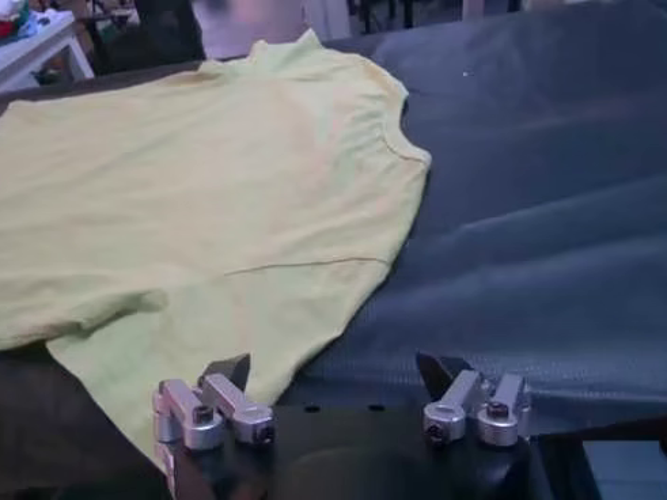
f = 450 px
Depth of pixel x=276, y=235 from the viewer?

About 13.9in.

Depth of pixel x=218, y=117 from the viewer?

About 20.4in.

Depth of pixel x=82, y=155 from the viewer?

About 19.8in.

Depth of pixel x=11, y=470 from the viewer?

About 9.7in.

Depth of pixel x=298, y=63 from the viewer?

About 23.4in.

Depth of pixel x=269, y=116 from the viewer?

About 19.7in.

